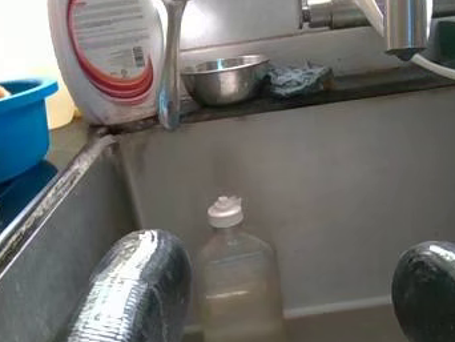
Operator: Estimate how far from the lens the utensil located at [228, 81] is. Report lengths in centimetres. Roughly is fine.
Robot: 48 cm.
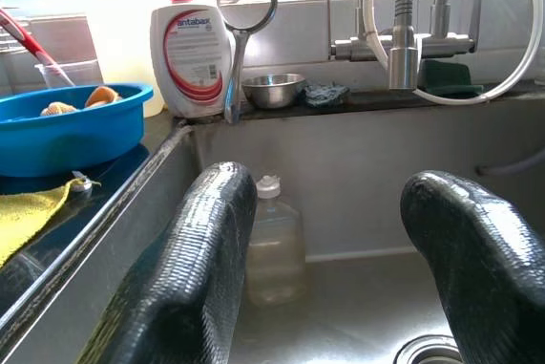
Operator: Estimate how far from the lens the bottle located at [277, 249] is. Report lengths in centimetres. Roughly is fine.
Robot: 49 cm.
